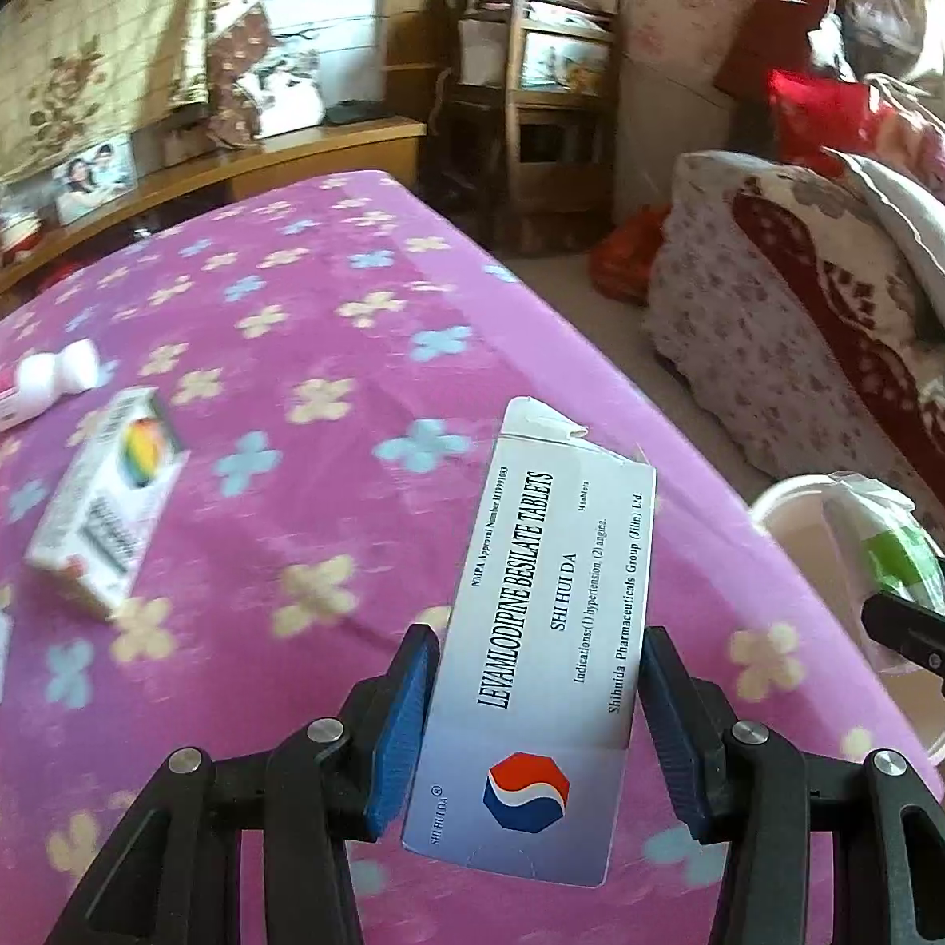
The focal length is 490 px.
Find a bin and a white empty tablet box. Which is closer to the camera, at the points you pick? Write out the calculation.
Bin: at (792, 504), depth ≈ 37.9 cm
White empty tablet box: at (552, 632), depth ≈ 10.9 cm
Compare the depths: 10.9 < 37.9
Answer: white empty tablet box
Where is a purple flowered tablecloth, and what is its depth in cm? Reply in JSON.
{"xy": [304, 336], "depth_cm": 28.6}
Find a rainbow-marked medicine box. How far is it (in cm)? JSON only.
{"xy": [113, 512], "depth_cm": 15.8}
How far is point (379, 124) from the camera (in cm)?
99.3
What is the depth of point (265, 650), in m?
0.168
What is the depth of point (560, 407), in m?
0.264
